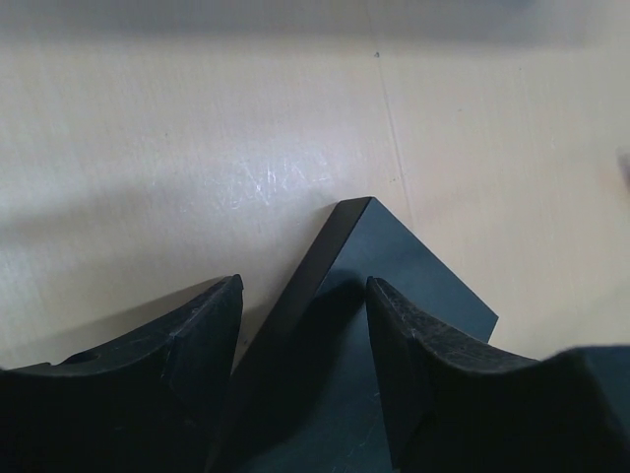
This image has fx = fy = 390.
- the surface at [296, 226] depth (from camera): 16.2 cm
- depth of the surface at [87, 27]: 12.5 cm
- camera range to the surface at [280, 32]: 15.8 cm
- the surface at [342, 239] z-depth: 14.8 cm
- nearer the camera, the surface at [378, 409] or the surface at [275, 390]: The surface at [275, 390]
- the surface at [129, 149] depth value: 13.1 cm
